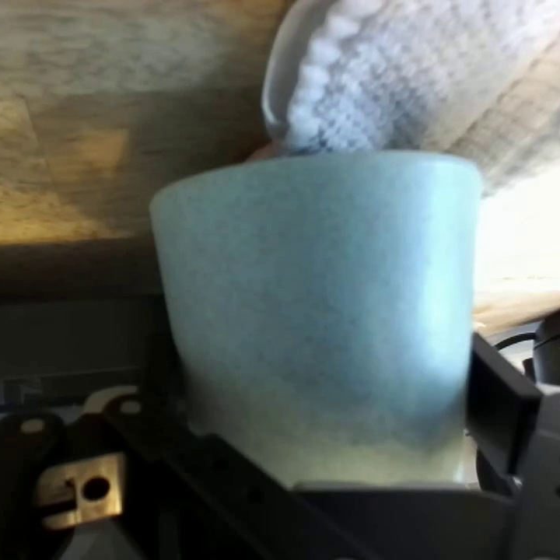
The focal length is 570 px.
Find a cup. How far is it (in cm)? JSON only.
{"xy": [321, 288], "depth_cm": 11.6}
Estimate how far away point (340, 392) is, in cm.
12.3
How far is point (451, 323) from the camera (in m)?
0.129
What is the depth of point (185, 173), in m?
0.170
